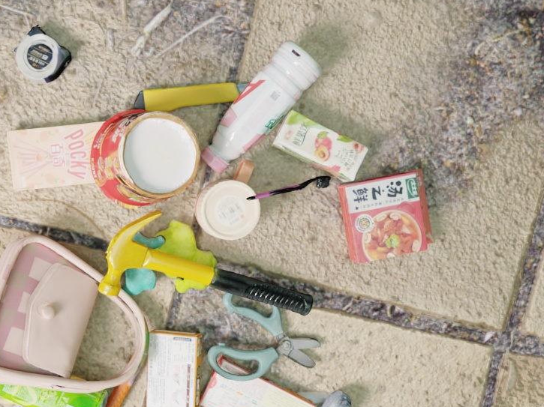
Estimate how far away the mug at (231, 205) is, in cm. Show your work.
Endpoints: (242, 160), (241, 238)
True size ≈ 10.6 cm
Size in pixels = √((242 − 241)² + (238 − 160)²) = 78 px
Focal length ≈ 690 px
Depth = focal length × true size ÷ size in pixels = 690 × 10.6 ÷ 78 = 93.8 cm
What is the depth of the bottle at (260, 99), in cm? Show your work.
Endpoints: (307, 52), (208, 165)
True size ≈ 20.5 cm
Size in pixels = √((307 − 208)² + (165 − 52)²) = 150 px
Depth = focal length × true size ÷ size in pixels = 690 × 20.5 ÷ 150 = 94.3 cm
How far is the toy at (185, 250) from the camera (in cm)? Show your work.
Endpoints: (172, 220), (202, 289)
True size ≈ 10.7 cm
Size in pixels = √((202 − 172)² + (289 − 220)²) = 75 px
Depth = focal length × true size ÷ size in pixels = 690 × 10.7 ÷ 75 = 98.4 cm
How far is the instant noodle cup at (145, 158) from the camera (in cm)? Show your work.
Endpoints: (89, 160), (200, 160)
True size ≈ 14.6 cm
Size in pixels = 200 − 89 = 111 px
Depth = focal length × true size ÷ size in pixels = 690 × 14.6 ÷ 111 = 90.8 cm
